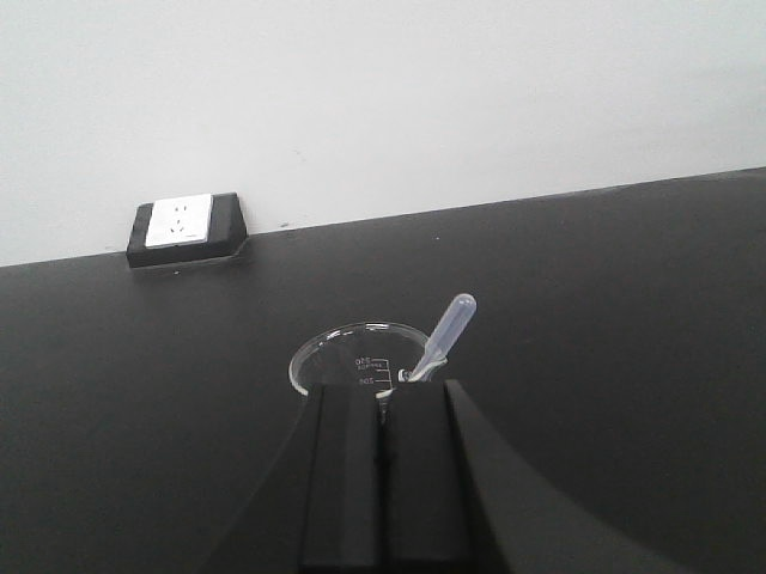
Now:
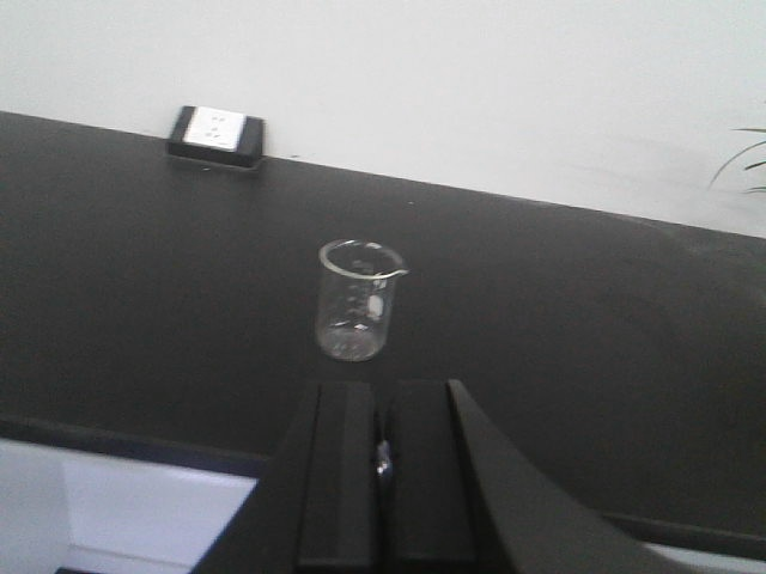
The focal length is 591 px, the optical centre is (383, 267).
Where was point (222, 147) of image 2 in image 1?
[190, 241]
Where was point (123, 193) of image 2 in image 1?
[66, 334]
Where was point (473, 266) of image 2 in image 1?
[546, 298]
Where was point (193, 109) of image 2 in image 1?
[150, 206]
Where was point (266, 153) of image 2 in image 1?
[248, 232]
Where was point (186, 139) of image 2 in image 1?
[147, 244]
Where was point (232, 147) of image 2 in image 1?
[203, 237]
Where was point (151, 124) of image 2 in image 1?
[110, 239]
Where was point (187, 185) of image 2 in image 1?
[150, 300]
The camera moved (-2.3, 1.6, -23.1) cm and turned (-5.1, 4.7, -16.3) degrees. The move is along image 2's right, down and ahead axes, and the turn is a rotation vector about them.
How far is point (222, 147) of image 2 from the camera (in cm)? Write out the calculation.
Match in image 1: (190, 241)
Lens distortion: small
Corrected for the turn = (190, 241) rotated by (5.1, -4.7, 16.3) degrees = (156, 124)
Parallax in x = 156 - 222 = -66 px
Pixels from centre = 156 - 383 = -227 px
Depth = (focal length * move right - pixels from centre * move ahead) / parallax = (591 * (-2.3) - (-227) * (-23.1)) / (-66) = (-1359.3 - 5243.7) / (-66) = -6603 / (-66) = 100.0 cm
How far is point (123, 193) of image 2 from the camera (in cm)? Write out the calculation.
Match in image 1: (66, 334)
Lens distortion: small
Corrected for the turn = (66, 334) rotated by (5.1, -4.7, 16.3) degrees = (2, 181)
Parallax in x = 2 - 123 = -121 px
Pixels from centre = 2 - 383 = -381 px
Depth = (focal length * move right - pixels from centre * move ahead) / parallax = (591 * (-2.3) - (-381) * (-23.1)) / (-121) = (-1359.3 - 8801.1) / (-121) = -10160.4 / (-121) = 84.0 cm
